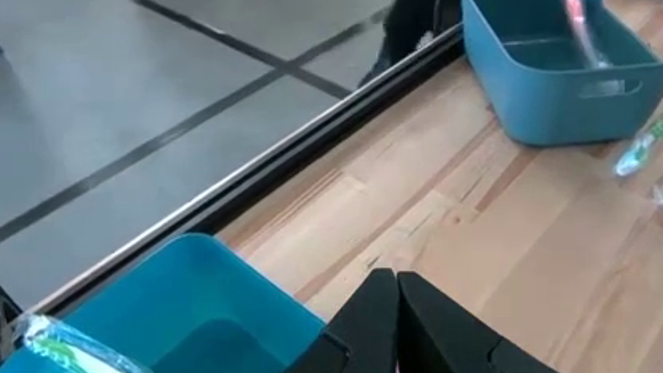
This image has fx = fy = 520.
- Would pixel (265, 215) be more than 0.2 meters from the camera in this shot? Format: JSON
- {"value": true}
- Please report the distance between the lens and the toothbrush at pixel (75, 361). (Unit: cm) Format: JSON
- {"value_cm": 24.1}
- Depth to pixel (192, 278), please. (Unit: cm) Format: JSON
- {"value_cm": 30.7}
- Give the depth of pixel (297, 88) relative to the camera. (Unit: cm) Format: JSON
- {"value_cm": 223.7}
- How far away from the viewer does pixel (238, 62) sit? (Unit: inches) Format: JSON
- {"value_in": 96.7}
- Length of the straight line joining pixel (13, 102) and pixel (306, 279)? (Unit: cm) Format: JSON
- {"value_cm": 246.5}
